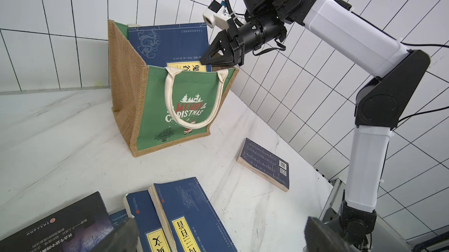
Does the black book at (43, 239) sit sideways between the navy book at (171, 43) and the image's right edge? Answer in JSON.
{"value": "no"}
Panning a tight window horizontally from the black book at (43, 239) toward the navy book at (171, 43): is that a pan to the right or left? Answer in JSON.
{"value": "right"}
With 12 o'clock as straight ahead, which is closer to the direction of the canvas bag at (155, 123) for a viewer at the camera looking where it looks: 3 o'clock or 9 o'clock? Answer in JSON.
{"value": "9 o'clock"}
